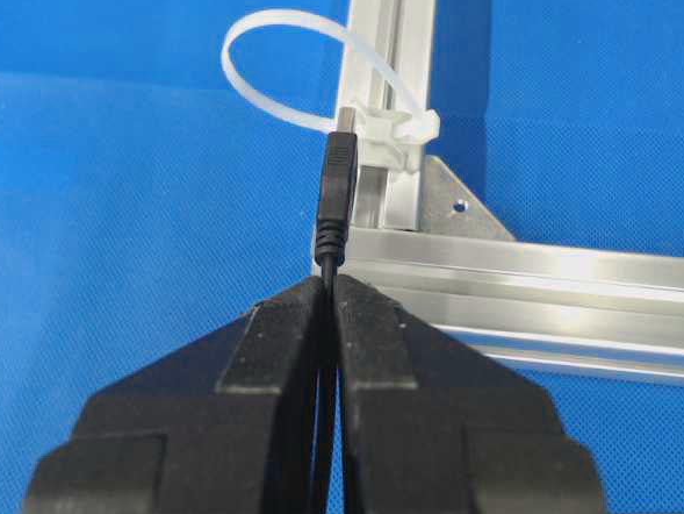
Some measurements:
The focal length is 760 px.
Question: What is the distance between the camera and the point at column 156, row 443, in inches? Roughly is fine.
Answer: 3 inches.

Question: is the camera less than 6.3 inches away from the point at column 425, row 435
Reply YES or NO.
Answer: YES.

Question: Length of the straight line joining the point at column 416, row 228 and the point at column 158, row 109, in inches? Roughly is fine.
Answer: 4 inches.

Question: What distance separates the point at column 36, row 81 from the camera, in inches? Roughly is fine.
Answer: 11 inches.

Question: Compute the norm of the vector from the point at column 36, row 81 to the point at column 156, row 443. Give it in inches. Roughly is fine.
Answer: 10 inches.

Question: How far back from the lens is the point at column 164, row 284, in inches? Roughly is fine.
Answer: 10 inches.

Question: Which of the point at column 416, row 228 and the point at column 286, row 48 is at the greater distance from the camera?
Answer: The point at column 286, row 48.

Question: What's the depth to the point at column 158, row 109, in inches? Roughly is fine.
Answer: 11 inches.

